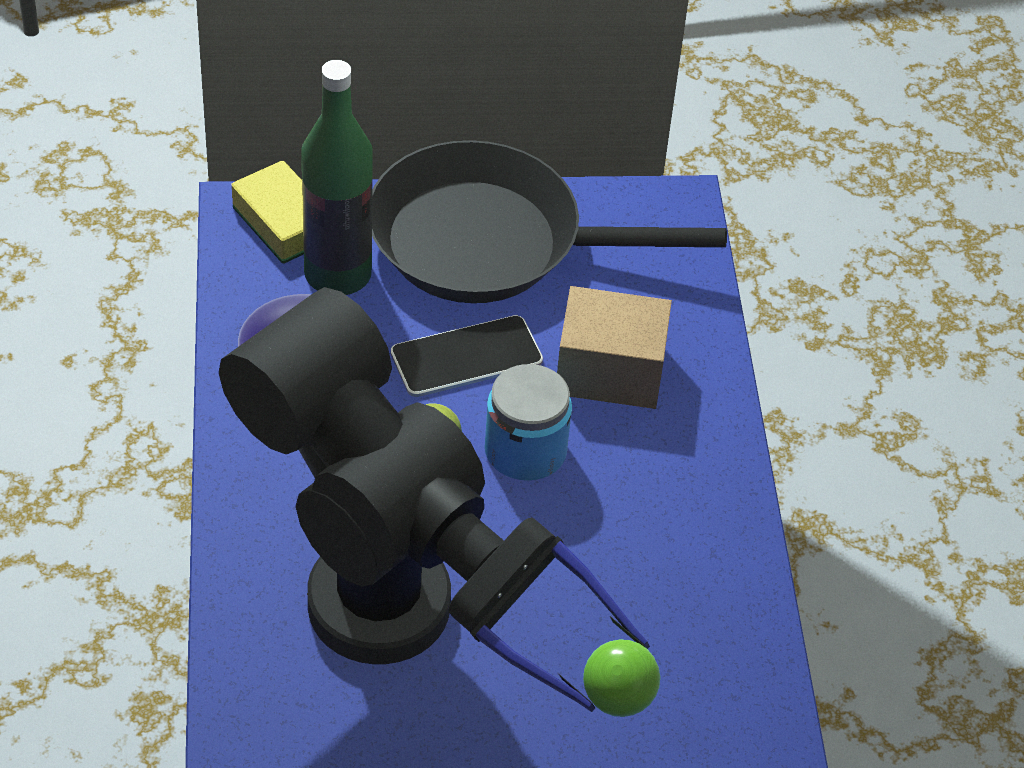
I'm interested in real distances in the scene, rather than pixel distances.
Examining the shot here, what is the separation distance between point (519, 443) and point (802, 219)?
1721 millimetres

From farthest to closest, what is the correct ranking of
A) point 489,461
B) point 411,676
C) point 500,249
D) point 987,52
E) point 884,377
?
point 987,52
point 884,377
point 500,249
point 489,461
point 411,676

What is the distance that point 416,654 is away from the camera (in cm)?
221.6

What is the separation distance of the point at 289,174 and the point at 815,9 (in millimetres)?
1956

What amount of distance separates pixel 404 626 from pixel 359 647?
0.159ft

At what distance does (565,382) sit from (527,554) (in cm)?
35.9

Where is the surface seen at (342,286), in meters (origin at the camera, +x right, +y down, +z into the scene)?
(-0.188, -0.108, 2.516)

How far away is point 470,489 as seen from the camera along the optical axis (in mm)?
2062

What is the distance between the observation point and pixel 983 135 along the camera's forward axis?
4.094m

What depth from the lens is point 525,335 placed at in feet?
8.175

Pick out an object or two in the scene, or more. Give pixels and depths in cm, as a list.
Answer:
- sponge (273,209): 255.3 cm
- box (614,346): 239.2 cm

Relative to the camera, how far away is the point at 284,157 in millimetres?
3084

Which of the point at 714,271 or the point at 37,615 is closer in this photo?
the point at 714,271

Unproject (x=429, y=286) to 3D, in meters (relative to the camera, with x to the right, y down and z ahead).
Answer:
(-0.091, -0.108, 2.499)

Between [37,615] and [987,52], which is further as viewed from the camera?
[987,52]

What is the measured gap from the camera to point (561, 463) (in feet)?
7.792

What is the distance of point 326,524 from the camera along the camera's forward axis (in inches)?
82.52

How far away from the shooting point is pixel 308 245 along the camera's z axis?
8.162 feet
